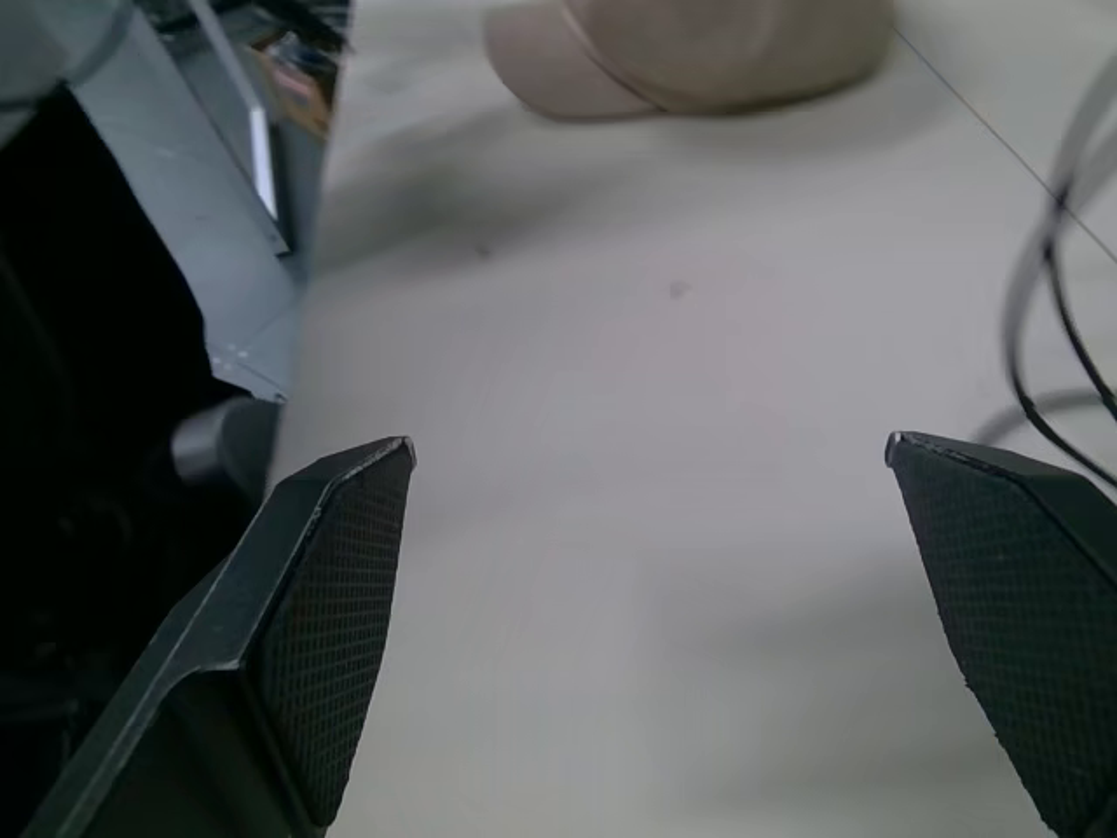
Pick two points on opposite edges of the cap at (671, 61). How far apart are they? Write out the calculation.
Actual size: about 24.8 cm
Opposite edges: (489, 61), (884, 61)
Apparent size = 884 - 489 = 395 px
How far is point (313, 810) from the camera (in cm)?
6.6
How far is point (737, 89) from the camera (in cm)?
39.6
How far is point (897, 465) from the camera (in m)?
0.101
